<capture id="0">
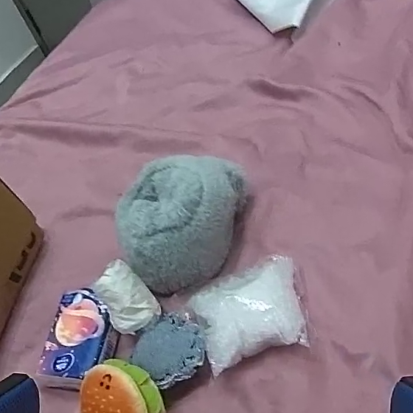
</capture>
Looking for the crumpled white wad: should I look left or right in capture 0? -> left
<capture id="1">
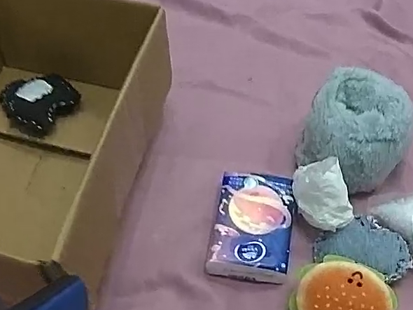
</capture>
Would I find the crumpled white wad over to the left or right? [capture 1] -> right
